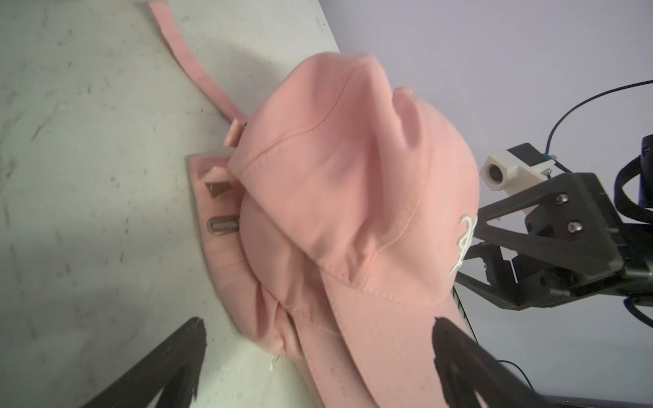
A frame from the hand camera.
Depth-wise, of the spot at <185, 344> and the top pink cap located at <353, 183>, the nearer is the spot at <185, 344>.
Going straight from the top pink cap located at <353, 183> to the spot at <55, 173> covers 5.4 inches.
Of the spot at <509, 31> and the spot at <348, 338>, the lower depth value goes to the spot at <348, 338>.
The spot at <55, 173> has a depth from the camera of 4.0 inches.
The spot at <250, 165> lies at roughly 4.7 inches from the camera.
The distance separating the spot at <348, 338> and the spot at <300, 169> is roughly 3.7 inches.
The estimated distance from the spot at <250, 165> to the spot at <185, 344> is 3.0 inches.
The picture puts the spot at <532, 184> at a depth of 9.4 inches.
